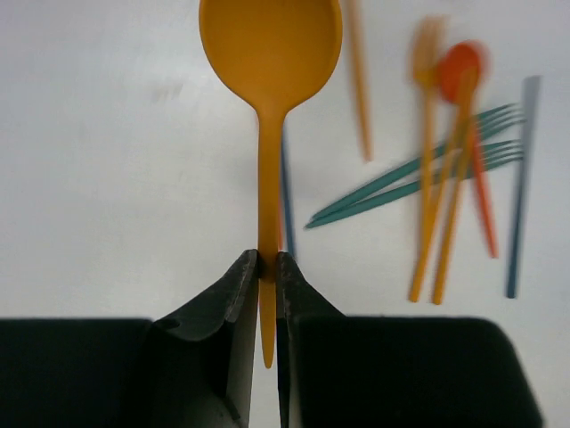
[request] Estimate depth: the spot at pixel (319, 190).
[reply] It's about 27.3 centimeters away.
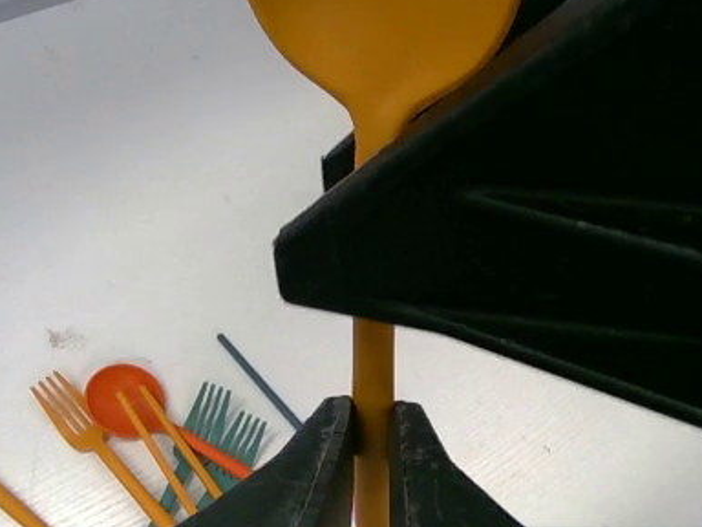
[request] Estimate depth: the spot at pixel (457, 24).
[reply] It's about 10.3 centimeters away.
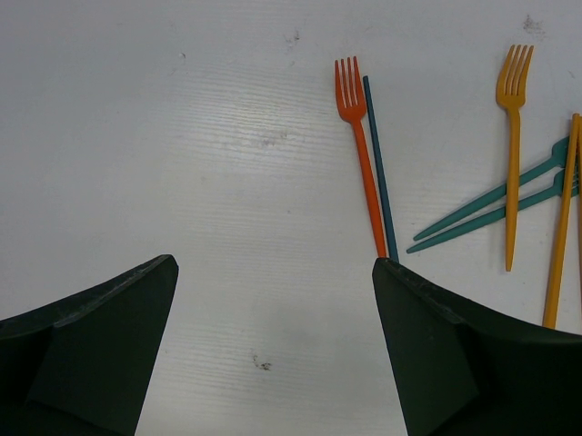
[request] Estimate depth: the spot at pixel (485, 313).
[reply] It's about 8.6 centimeters away.
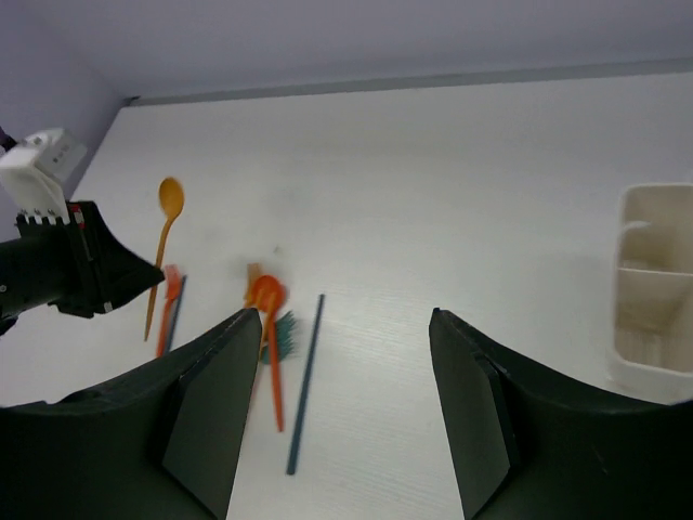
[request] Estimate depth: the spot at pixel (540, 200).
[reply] It's about 43.6 centimeters away.
